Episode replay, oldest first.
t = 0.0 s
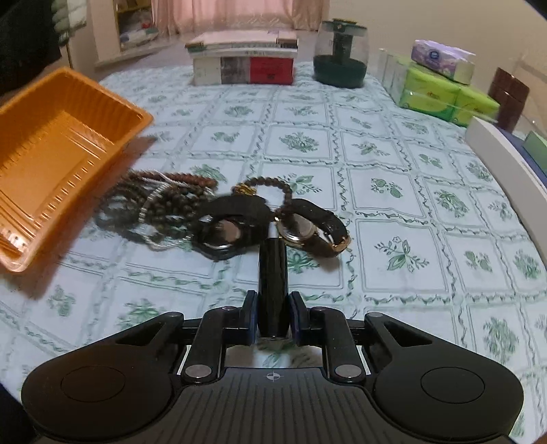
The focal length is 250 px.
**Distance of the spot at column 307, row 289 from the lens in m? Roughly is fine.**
0.18 meters

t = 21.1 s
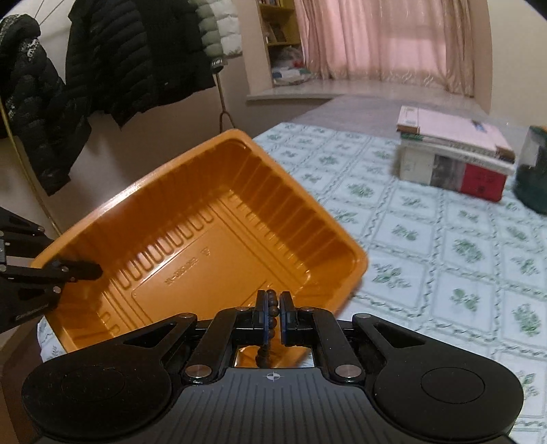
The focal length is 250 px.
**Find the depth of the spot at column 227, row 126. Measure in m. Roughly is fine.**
1.58 meters

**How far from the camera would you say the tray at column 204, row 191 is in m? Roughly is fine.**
0.28 meters

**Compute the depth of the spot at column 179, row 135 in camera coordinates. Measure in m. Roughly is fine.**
1.35 meters

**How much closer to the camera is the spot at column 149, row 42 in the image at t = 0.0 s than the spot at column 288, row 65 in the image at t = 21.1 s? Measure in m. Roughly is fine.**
0.37 meters

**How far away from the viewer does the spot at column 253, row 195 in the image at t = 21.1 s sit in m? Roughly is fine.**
0.28 meters

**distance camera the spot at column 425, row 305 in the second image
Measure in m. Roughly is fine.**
0.23 meters

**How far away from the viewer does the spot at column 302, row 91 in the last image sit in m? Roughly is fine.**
1.37 meters

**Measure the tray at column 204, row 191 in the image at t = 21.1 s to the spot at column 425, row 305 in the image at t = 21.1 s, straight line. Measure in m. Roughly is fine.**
0.27 meters

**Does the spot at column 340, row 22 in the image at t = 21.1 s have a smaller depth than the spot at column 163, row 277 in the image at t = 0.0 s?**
Nope

